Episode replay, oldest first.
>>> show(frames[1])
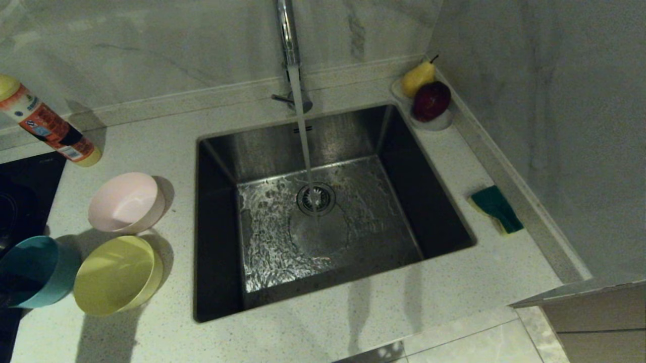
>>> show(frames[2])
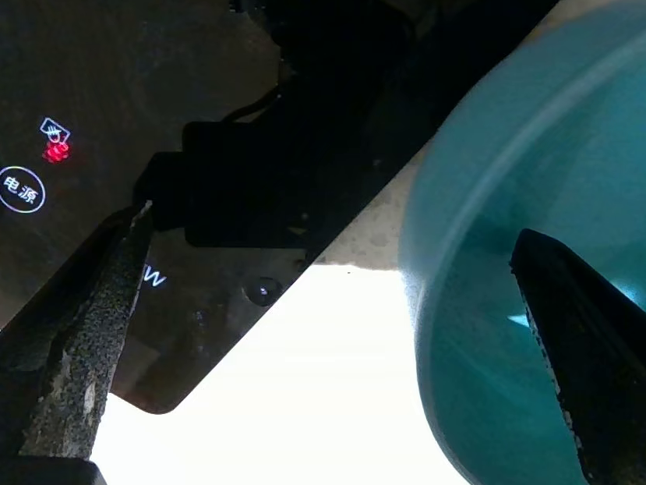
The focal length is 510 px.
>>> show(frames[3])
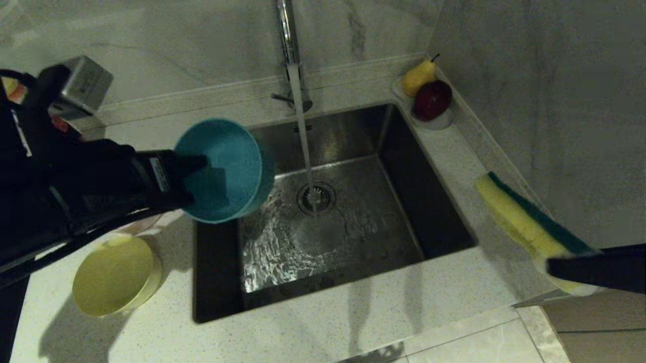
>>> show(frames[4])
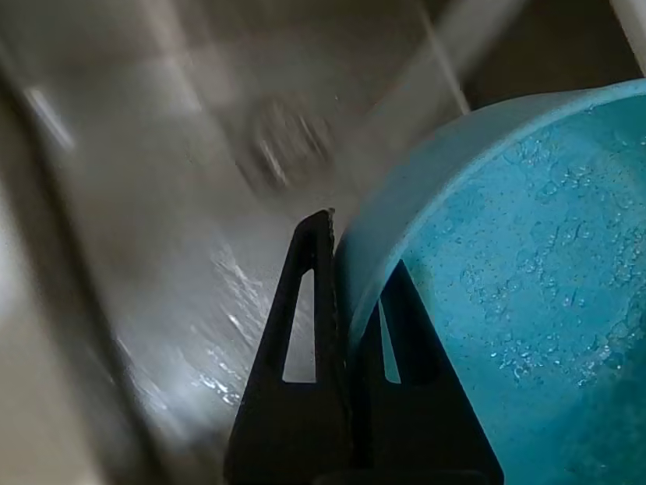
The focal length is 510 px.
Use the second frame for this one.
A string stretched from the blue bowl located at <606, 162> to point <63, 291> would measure 12 centimeters.
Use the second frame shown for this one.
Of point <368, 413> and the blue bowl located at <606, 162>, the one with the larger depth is point <368, 413>.
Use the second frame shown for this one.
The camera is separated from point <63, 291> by 9 centimeters.
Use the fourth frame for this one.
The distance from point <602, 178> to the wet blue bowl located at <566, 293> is 4 centimeters.
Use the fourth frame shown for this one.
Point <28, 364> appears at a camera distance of 25 centimeters.
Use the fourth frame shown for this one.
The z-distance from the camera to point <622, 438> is 16 centimeters.
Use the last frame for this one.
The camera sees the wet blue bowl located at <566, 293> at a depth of 16 centimeters.
